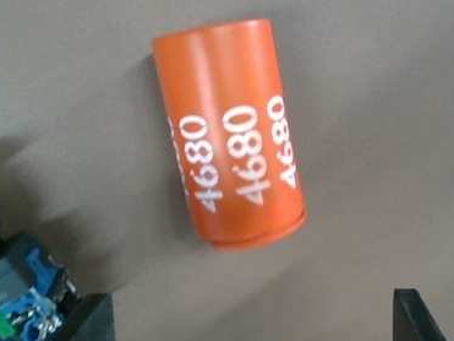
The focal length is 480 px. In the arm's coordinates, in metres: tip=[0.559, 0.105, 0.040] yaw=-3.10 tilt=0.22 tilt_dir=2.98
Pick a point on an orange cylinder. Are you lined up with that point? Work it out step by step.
Orange cylinder: at (218, 72)
Spot straight below the gripper: (240, 247)
Gap right in the picture ≈ -0.009 m
Gap up in the picture ≈ 0.078 m
Picture right, in the arm's axes = (cos(yaw), sin(yaw)) = (cos(-3.10), sin(-3.10)) = (-0.999, -0.042)
Picture up, in the arm's axes = (-sin(yaw), cos(yaw)) = (0.042, -0.999)
Move = gap right × picture right + gap up × picture up = -0.009 × (-0.999, -0.042) + 0.078 × (0.042, -0.999) = (0.012, -0.078) m
New position = tip + move = (0.559, 0.105) + (0.012, -0.078) = (0.571, 0.027) m
Distance to move = √(0.012² + (-0.078)²) = 0.079 m
Lined up (within 0.02 m)? 0.079 ≥ 0.02, so no
